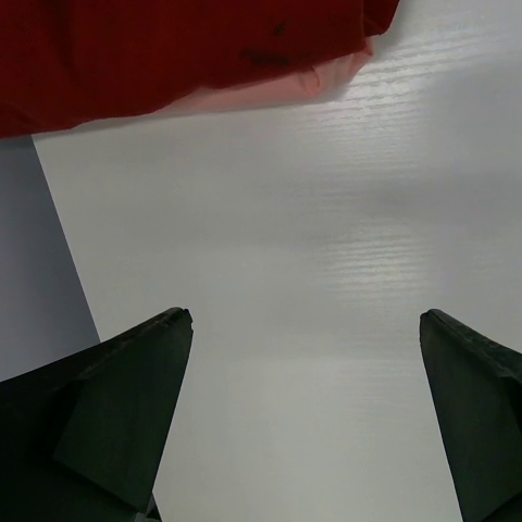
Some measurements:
distance, fingertips to the red cloth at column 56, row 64: 5.7 in
